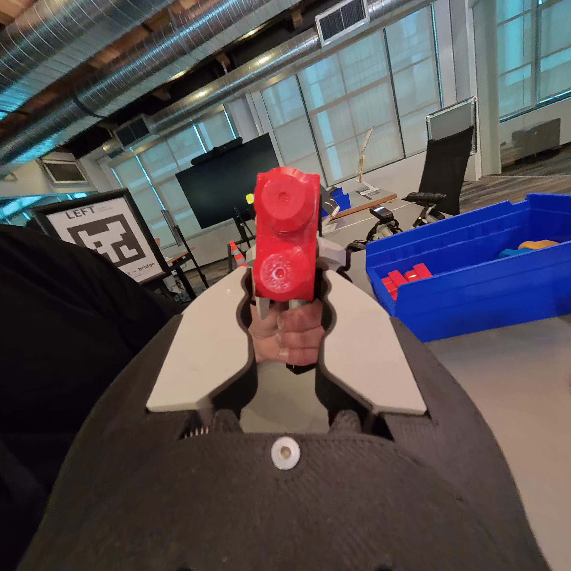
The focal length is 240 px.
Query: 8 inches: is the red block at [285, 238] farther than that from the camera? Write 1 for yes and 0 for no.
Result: 0
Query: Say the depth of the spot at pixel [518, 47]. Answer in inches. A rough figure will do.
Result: around 143 inches
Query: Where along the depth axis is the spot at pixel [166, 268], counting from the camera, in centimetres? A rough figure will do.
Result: around 87 centimetres
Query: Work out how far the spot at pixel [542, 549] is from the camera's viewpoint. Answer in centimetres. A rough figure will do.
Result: around 15 centimetres
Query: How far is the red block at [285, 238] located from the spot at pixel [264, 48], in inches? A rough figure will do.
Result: around 200 inches
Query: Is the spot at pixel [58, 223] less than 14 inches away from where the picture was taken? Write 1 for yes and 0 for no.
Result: 0
